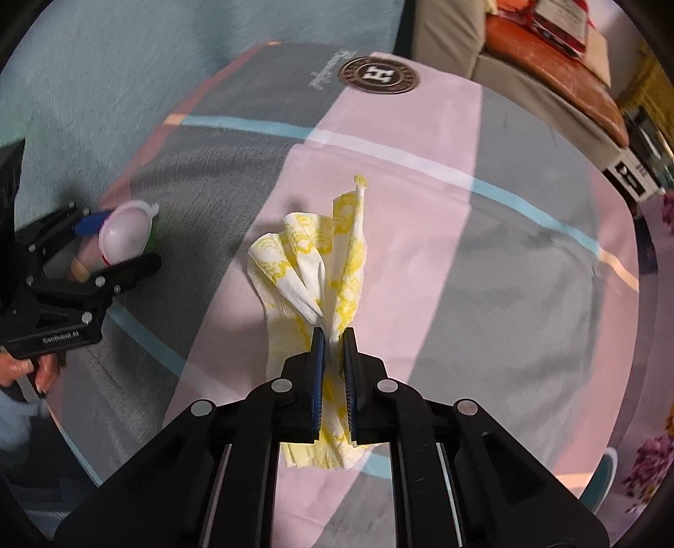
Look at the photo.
distance from camera to the surface at [195, 79], in millimetres?

265 mm

From where this photo was taken, how far away is the surface at [271, 140], in millimetres?

190 mm

Give the depth of the napkin located at [311, 269] relative to the camera. (in millimetres)

133 mm

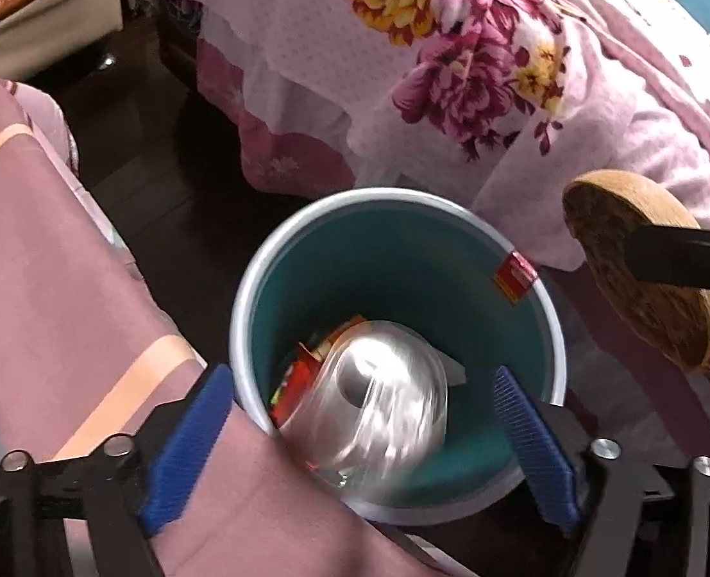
distance from camera to the surface at [535, 437], in millimetres?

84 mm

From where this photo was taken, how far away is the bin located at [557, 337], in millimetres?

269 mm

Give the depth of the flowered bed located at [467, 16] relative to the camera. (in millimetres)

244 mm

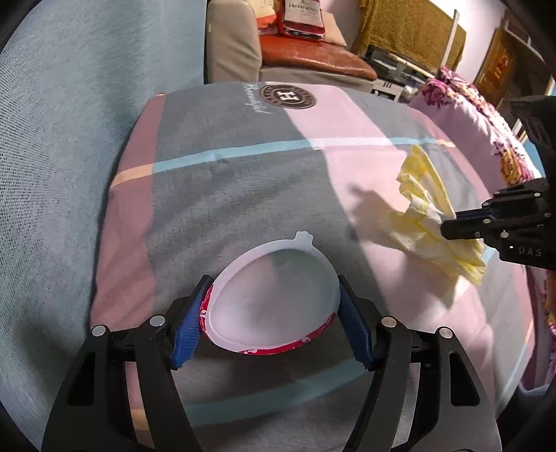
distance from camera to the thin cup located at [273, 307], in millimetres?

102 mm

From where this photo was taken, how far away is the surface at [237, 89], in millimetres?

264 mm

Give the depth of the surface at [366, 235] relative to the camera. (in millimetres)

164 mm

